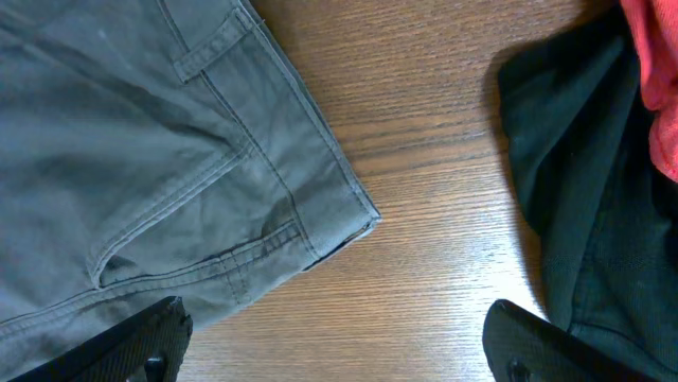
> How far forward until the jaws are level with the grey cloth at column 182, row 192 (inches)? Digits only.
3.8
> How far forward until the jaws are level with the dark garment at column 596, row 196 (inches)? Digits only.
2.7
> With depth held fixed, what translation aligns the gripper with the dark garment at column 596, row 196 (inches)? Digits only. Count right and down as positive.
(4.6, -0.2)
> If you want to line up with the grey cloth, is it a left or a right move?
left
